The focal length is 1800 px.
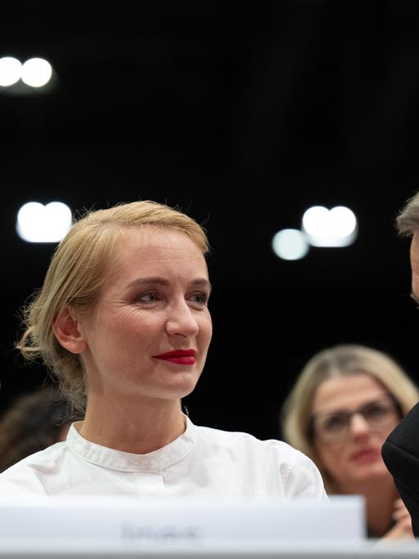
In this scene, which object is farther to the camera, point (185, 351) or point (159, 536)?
point (185, 351)

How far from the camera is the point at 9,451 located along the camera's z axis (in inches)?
197

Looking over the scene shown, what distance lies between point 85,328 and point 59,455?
0.74 ft

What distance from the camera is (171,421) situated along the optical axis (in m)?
3.07

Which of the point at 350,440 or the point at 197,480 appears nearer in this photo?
the point at 197,480

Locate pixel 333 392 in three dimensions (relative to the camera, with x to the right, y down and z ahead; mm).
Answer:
(346, 315, 5012)

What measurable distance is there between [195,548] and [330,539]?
187 mm

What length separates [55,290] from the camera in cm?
324

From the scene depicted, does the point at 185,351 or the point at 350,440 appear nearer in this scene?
the point at 185,351

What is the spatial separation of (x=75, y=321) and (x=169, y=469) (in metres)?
0.35

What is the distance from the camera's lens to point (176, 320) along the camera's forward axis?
2912mm

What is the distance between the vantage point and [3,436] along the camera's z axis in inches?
200

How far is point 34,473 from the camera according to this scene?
2.97m

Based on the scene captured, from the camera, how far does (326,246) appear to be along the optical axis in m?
11.0

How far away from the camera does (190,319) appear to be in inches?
115

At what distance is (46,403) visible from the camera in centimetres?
532

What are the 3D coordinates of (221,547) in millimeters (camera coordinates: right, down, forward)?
(11, 232, 1564)

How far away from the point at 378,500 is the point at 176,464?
5.68ft

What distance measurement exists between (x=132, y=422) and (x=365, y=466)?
5.83 ft

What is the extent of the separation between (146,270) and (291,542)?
137 cm

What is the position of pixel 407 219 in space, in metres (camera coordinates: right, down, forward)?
(0.36, -0.11, 3.22)

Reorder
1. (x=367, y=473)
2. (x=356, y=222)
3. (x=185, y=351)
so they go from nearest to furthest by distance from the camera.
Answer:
(x=185, y=351), (x=367, y=473), (x=356, y=222)

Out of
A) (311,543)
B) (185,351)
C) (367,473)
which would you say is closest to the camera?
(311,543)
